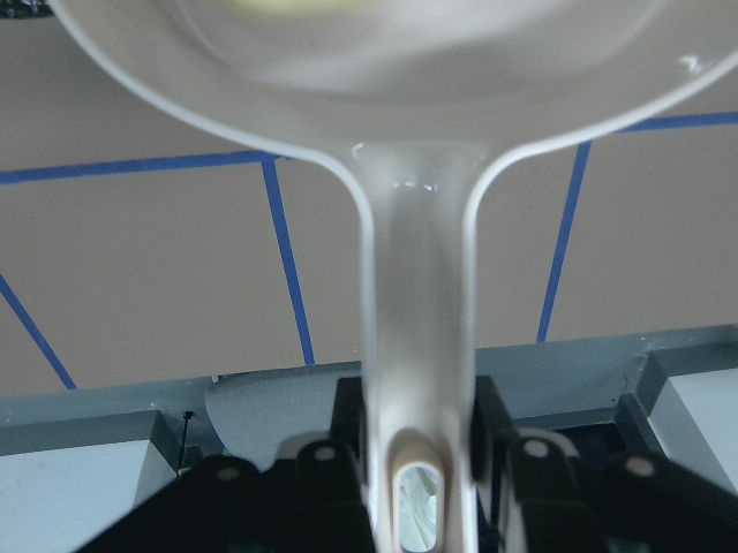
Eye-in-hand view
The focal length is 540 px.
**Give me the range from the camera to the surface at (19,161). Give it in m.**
approximately 0.375 metres

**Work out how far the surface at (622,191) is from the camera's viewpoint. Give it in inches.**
approximately 17.6 inches

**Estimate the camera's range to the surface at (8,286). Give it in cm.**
approximately 44.5 centimetres

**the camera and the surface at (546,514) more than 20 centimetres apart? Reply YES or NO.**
NO

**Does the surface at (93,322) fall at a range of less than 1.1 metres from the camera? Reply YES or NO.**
YES

